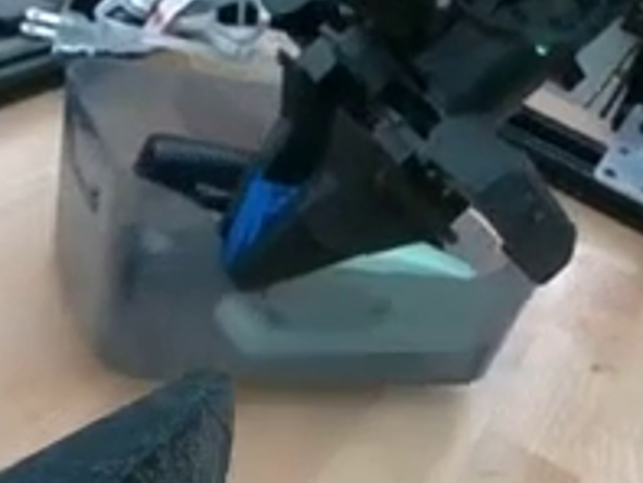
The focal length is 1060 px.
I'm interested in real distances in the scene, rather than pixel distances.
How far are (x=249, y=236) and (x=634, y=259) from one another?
13.86 inches

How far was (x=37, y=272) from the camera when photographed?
471 mm

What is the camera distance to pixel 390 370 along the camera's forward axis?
1.437ft

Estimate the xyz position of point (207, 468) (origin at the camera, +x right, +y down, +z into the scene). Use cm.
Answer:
(-1.0, 2.1, 10.2)

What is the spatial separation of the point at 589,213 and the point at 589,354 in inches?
6.70

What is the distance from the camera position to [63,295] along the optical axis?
1.506 ft

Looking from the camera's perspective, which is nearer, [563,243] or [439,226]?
[563,243]

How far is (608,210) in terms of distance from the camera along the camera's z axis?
27.59 inches

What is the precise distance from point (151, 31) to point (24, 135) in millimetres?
103

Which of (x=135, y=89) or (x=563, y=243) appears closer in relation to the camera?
(x=563, y=243)

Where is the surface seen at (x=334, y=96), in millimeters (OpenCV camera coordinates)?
(6, -52, 381)

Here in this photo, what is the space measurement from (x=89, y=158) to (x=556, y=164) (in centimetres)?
37.0

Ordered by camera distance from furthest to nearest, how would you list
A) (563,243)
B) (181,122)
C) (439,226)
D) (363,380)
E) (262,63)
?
(262,63) > (181,122) > (363,380) > (439,226) > (563,243)

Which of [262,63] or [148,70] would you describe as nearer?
[148,70]

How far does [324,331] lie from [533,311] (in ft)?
0.613

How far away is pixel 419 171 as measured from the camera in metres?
0.358

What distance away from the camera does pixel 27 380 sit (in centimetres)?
41.4

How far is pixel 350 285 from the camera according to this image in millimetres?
413

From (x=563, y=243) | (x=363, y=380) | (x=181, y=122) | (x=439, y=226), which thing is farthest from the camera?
(x=181, y=122)

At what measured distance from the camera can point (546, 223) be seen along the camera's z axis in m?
0.319

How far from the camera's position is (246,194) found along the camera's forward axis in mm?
396

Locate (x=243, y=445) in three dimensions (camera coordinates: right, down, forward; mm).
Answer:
(-28, 78, 417)
